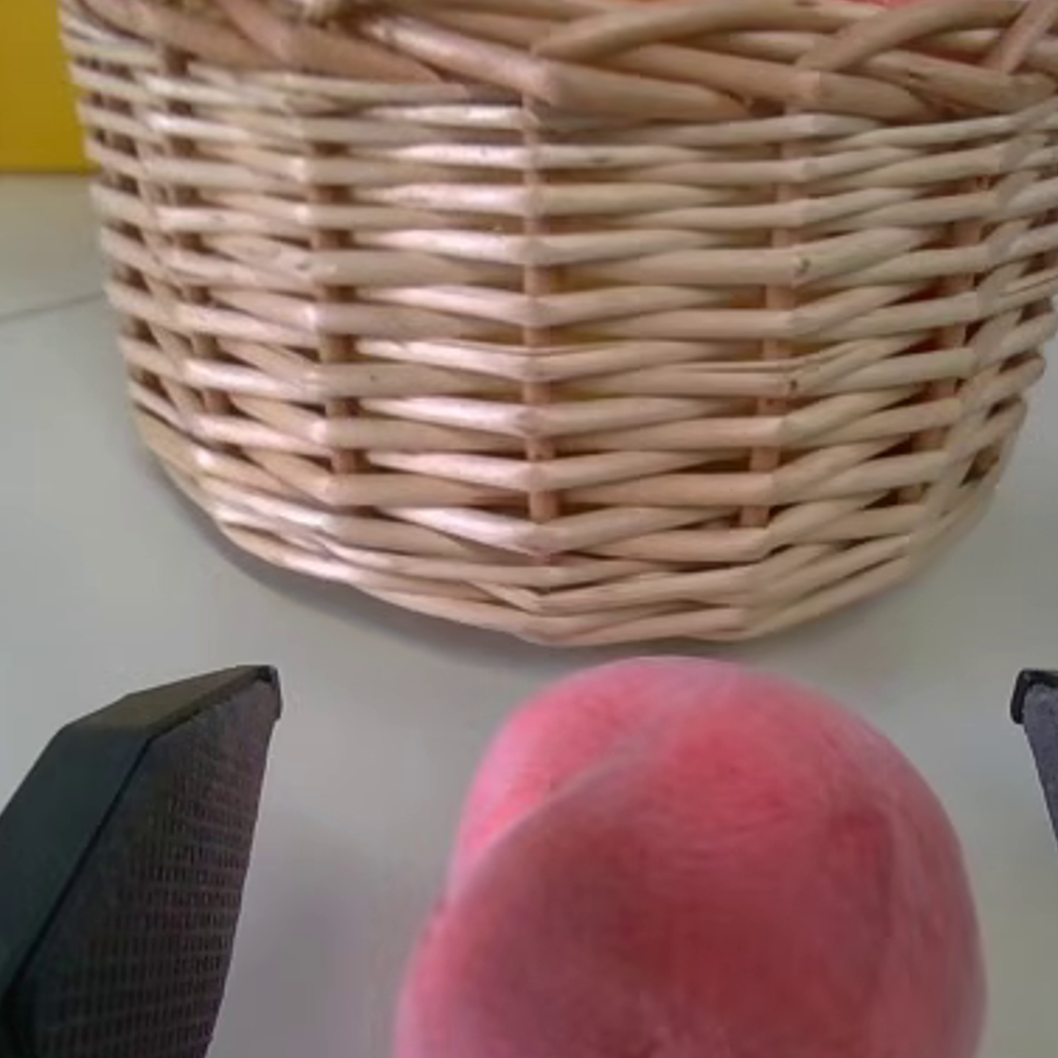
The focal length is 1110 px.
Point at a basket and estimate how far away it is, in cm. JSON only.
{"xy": [571, 315], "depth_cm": 15.4}
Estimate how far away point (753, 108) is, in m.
0.144
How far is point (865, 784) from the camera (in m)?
0.109
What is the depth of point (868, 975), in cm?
10.1
